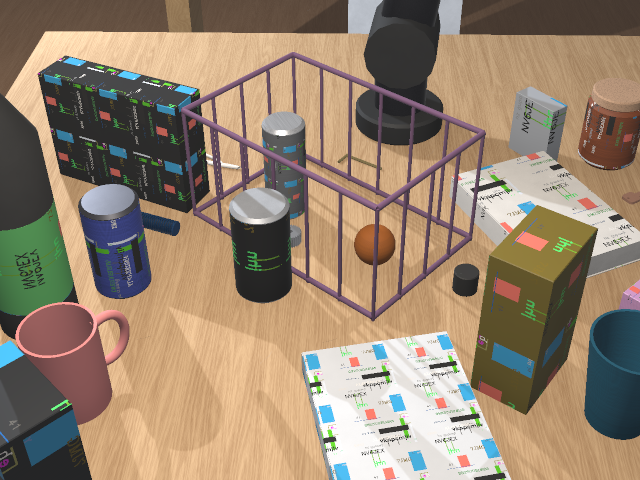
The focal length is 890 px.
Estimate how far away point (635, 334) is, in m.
0.871
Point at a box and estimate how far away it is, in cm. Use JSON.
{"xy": [531, 306], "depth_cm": 81.4}
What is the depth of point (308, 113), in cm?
135.9
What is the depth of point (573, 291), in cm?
85.8
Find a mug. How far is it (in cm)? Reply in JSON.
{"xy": [78, 364], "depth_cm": 84.4}
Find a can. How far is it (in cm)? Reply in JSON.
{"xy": [290, 146], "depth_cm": 107.7}
